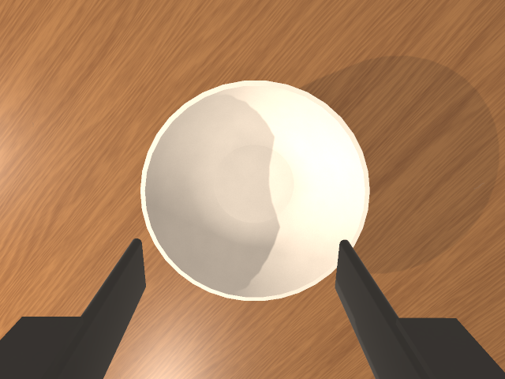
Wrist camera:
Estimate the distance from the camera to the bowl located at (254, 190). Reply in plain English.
It's 25.9 cm away.
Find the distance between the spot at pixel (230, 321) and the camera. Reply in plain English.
It's roughly 29.3 cm from the lens.
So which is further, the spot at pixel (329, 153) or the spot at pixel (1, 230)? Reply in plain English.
The spot at pixel (1, 230), it's more distant.
